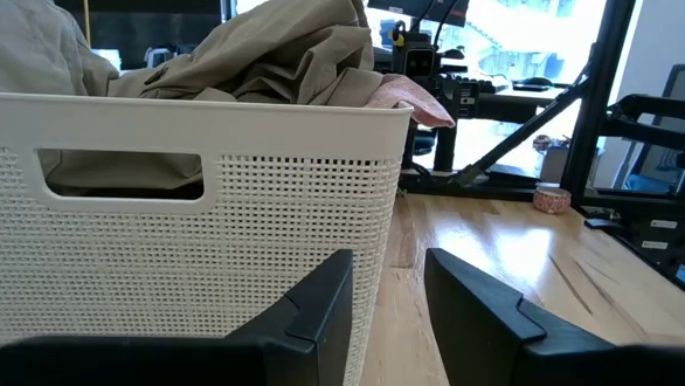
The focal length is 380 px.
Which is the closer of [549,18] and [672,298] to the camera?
[672,298]

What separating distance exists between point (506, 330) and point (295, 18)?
24.1 cm

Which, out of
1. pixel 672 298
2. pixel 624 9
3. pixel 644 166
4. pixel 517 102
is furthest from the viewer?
pixel 644 166

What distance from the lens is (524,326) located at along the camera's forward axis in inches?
2.39

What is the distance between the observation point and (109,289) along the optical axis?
21.2 cm

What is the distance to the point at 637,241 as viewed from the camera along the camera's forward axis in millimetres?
825

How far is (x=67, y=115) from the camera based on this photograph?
6.64 inches

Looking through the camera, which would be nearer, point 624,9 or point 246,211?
point 246,211

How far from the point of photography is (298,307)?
6.9 cm

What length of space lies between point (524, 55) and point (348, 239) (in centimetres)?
344.7

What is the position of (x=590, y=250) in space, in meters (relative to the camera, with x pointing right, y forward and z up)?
(0.417, 0.627, -0.097)

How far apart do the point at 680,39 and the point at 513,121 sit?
2.680 meters

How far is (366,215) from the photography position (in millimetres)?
198

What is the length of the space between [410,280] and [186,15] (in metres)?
3.635

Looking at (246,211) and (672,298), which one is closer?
(246,211)

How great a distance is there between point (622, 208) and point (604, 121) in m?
0.194

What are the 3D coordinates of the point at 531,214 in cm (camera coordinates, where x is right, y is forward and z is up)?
(39.8, 79.3, -4.6)

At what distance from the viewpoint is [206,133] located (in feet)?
0.566

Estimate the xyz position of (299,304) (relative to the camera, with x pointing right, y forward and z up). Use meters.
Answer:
(-0.008, 0.070, -0.021)

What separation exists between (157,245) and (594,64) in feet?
2.947

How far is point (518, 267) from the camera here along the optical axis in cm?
56.5

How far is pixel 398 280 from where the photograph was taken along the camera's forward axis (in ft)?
1.719

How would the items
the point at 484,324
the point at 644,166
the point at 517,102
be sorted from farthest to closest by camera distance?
the point at 644,166 → the point at 517,102 → the point at 484,324
